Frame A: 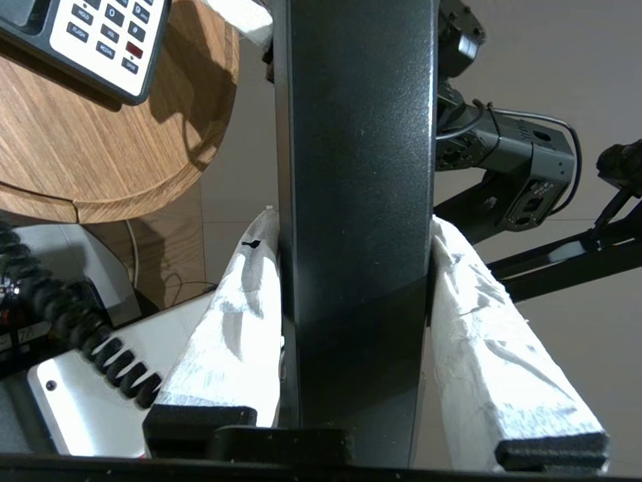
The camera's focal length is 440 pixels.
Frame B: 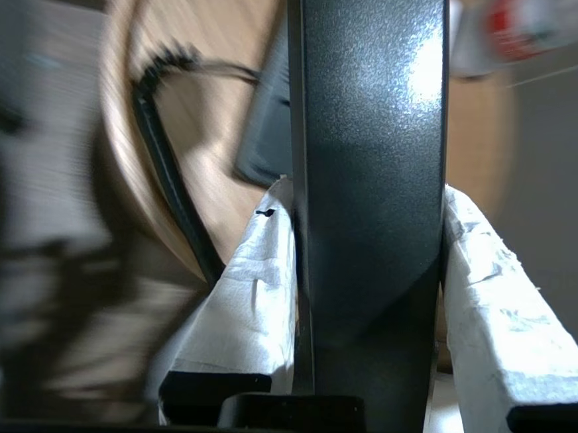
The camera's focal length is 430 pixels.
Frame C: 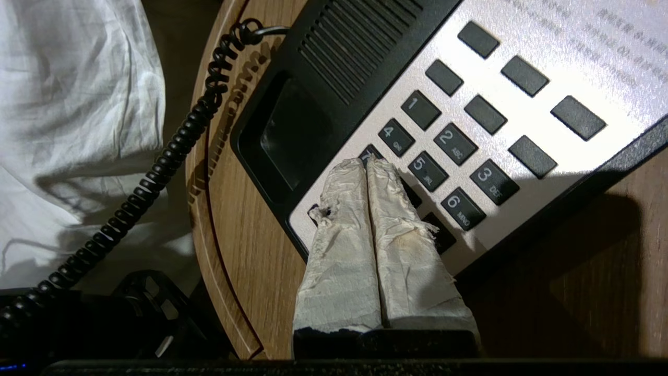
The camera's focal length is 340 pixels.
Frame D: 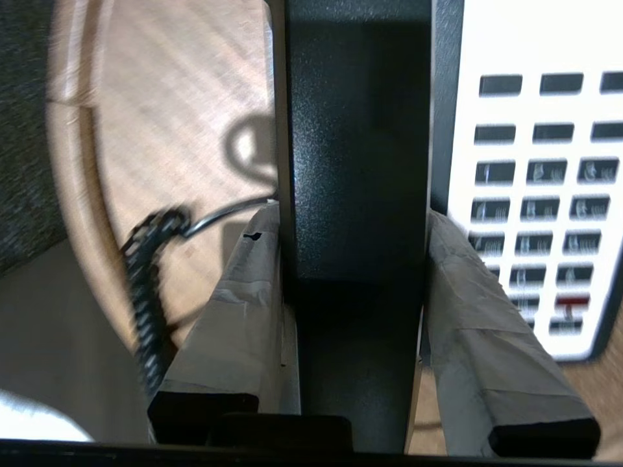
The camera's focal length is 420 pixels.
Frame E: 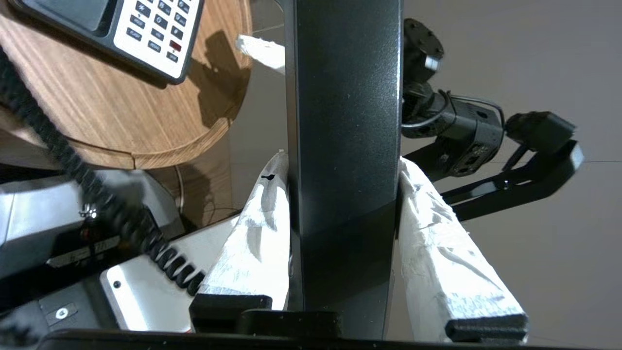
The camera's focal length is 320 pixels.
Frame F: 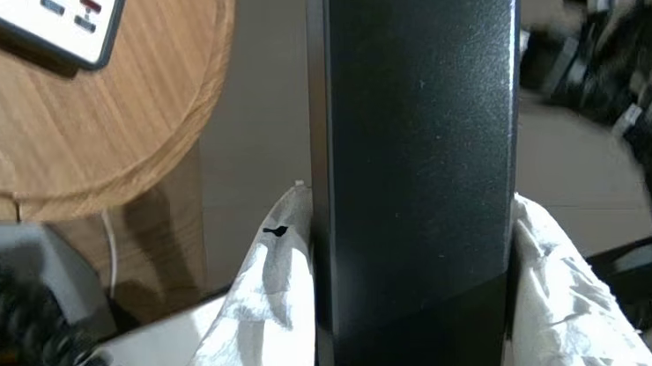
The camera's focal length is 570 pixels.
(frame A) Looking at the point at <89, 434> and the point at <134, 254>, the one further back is the point at <134, 254>.
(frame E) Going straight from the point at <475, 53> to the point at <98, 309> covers 1028 mm.
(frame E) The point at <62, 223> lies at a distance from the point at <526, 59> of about 1133 mm.
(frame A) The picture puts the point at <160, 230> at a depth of 1209 mm.
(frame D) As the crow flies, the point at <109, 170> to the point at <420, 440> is 219 mm.
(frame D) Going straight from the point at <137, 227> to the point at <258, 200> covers 66 mm.
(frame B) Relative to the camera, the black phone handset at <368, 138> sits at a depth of 82 mm.
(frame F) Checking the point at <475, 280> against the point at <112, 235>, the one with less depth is the point at <475, 280>.
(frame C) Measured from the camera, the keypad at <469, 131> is 129 mm away.
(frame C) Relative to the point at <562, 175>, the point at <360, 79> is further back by 46 mm.
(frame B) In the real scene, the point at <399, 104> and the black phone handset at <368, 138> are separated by 9 mm, point to point.
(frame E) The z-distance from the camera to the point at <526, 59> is 846 mm.
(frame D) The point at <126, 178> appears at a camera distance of 215 mm.
